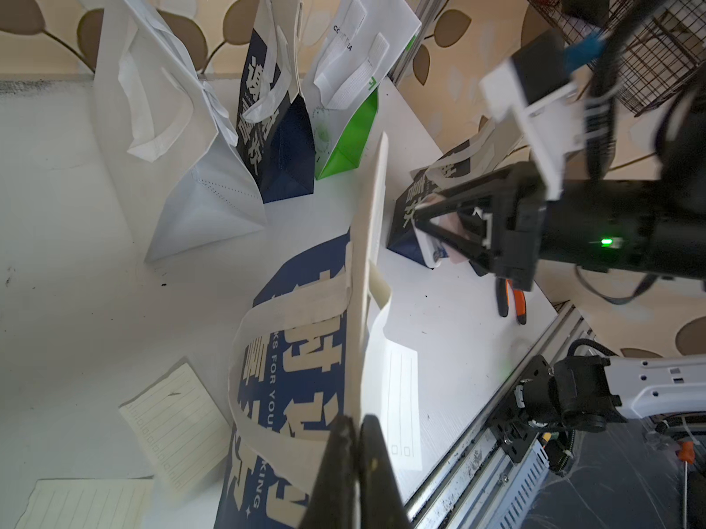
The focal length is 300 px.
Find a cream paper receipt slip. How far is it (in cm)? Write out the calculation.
Pixel: (177, 421)
Endpoints: (151, 387), (208, 471)
Size in the image = sqrt((208 - 151)^2 + (471 - 387)^2) = 102 px
Real size: about 10.1 cm
Depth = focal length * real size / size in the image = 300 * 10.1 / 102 = 29.7 cm
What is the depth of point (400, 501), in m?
0.06
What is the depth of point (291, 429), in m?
0.15
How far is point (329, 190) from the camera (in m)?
0.53
